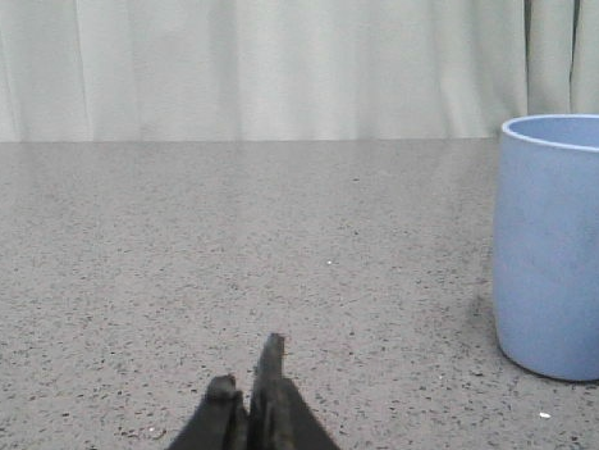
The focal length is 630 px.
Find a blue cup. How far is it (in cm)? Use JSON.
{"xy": [580, 221], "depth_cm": 24.2}
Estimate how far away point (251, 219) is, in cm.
49.4
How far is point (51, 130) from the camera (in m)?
0.766
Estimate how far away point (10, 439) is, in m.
0.249
